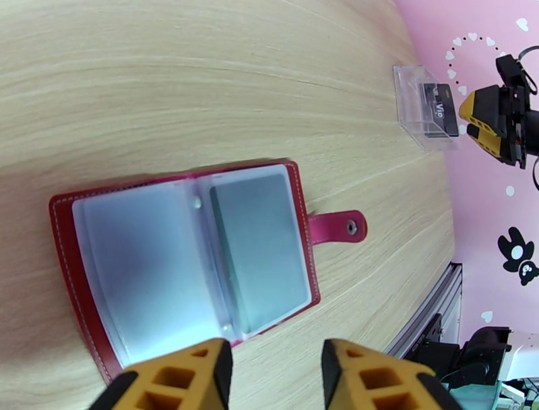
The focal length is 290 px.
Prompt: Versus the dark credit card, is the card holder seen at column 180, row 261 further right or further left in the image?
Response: left

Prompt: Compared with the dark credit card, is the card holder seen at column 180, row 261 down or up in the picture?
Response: down

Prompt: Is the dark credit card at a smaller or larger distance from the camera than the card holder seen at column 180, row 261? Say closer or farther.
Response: farther

